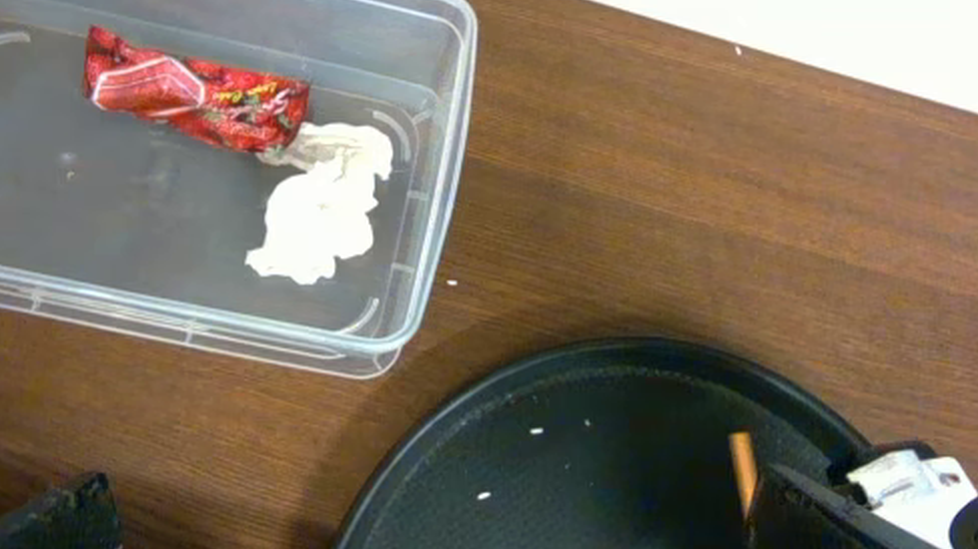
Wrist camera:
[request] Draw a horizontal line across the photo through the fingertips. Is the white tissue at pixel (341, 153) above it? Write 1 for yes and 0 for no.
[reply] 1
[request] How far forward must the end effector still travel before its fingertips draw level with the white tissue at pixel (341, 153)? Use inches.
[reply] 11.6 inches
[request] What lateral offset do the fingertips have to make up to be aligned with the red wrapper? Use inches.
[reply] left by 4.9 inches
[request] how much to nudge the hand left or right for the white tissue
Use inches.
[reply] left by 2.2 inches
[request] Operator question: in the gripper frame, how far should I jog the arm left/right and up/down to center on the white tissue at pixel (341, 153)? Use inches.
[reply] left by 2.2 inches, down by 1.2 inches
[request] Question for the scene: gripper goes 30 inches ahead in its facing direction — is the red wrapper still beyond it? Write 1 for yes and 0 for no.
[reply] 0
